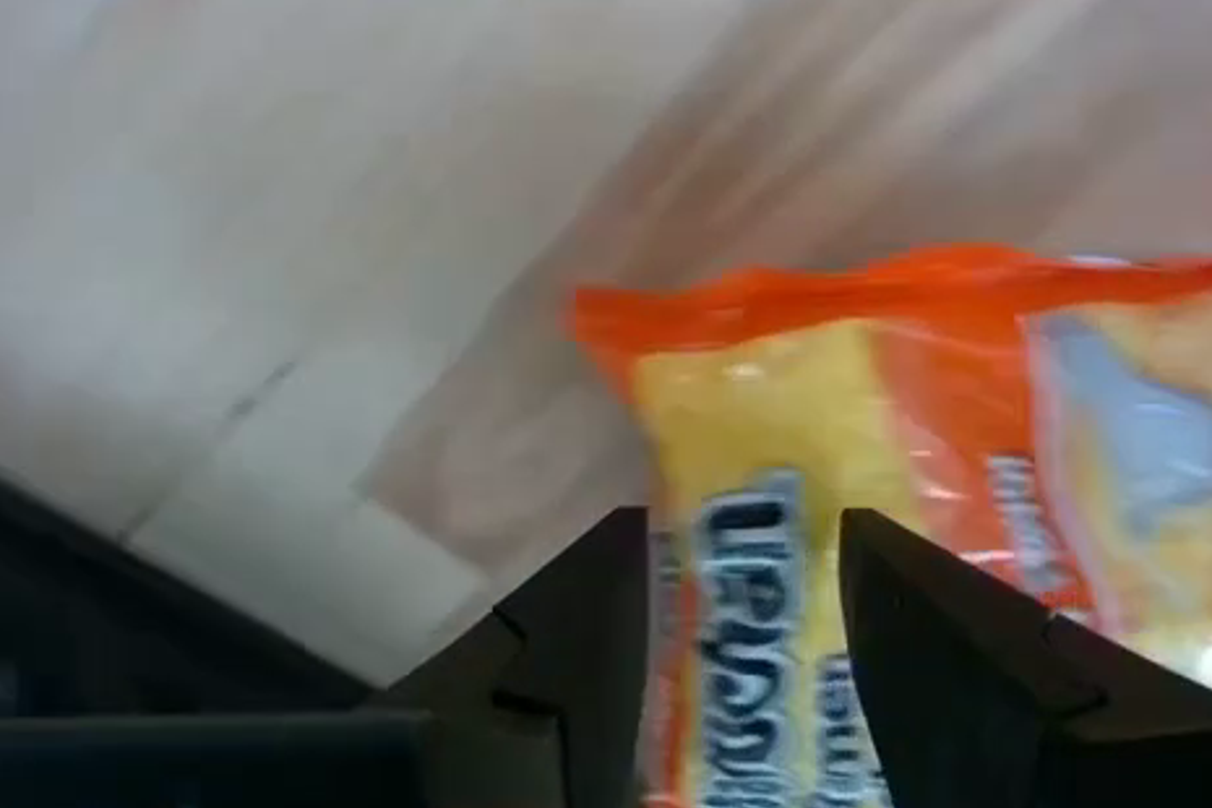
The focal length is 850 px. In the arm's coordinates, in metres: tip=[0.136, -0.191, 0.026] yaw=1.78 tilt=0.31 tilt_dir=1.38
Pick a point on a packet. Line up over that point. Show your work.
Packet: at (1004, 394)
Spot straight below the gripper: (734, 532)
Error right in the image ≈ 0.038 m
Error up in the image ≈ 0.015 m
Image right, in the arm's axes = (cos(yaw), sin(yaw)) = (cos(1.78), sin(1.78)) = (-0.208, 0.978)
Image up, in the arm's axes = (-sin(yaw), cos(yaw)) = (-0.978, -0.208)
Move = error right × image right + error up × image up = 0.038 × (-0.208, 0.978) + 0.015 × (-0.978, -0.208) = (-0.023, 0.034) m
New position = tip + move = (0.136, -0.191) + (-0.023, 0.034) = (0.113, -0.157) m
Length of the move = √((-0.023)² + 0.034²) = 0.041 m
Lined up before moving (within 0.02 m)? 0.041 ≥ 0.02, so no
